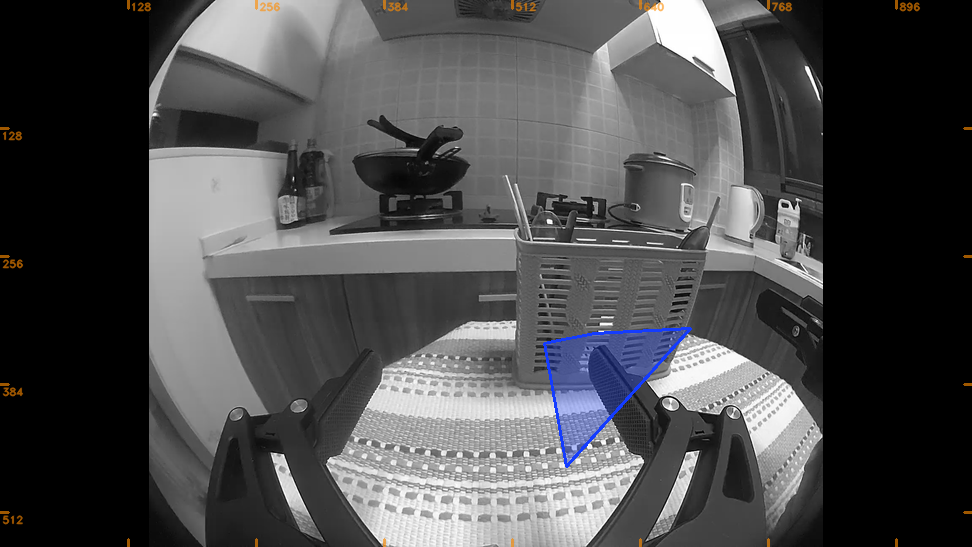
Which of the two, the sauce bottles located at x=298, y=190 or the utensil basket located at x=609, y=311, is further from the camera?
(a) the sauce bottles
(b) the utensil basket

(a)

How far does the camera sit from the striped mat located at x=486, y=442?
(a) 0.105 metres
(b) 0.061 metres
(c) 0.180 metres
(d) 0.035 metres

(c)

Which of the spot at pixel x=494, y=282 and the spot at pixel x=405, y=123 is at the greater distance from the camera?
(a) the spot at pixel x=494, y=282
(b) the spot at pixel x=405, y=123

(b)

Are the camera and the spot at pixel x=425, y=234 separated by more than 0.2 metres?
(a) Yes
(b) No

(a)

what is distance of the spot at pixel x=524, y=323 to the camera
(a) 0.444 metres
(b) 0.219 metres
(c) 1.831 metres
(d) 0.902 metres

(b)

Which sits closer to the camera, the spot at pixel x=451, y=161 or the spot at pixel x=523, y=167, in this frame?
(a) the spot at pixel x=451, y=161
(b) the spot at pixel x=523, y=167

(a)

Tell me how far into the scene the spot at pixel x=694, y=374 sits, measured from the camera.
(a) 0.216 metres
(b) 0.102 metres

(a)

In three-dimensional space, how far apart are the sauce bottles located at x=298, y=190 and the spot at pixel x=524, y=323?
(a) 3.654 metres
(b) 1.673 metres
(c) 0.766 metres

(c)

